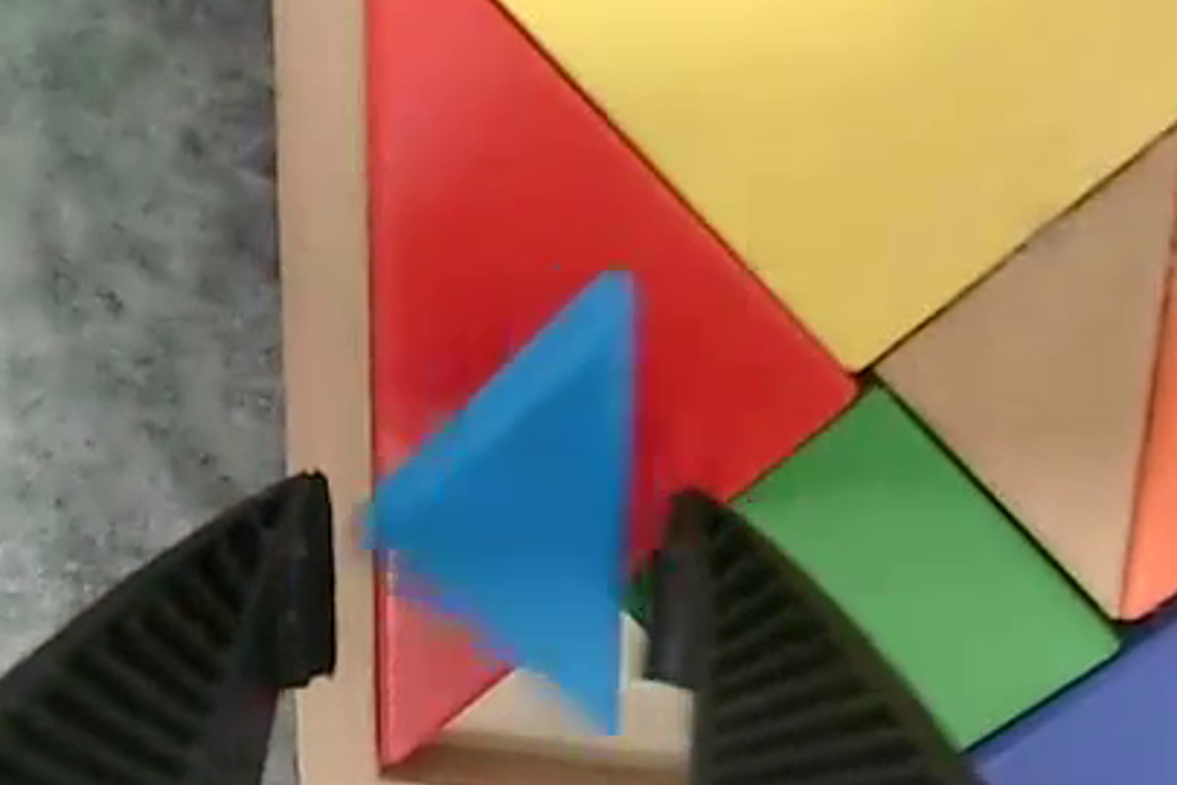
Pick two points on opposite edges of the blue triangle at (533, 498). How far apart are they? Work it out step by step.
True span: about 2.8 cm
Endpoints: (377, 490), (630, 503)
Apparent span = sqrt((630 - 377)^2 + (503 - 490)^2) = 253 px
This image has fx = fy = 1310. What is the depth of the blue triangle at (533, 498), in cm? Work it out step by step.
Distance from the camera = focal length * true span / apparent span = 1310 * 2.8 / 253 = 14.5 cm
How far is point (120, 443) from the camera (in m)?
0.164
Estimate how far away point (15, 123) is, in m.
0.156
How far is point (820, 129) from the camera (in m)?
0.128
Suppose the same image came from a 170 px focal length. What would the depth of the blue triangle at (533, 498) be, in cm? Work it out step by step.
Distance from the camera = focal length * true span / apparent span = 170 * 2.8 / 253 = 1.9 cm
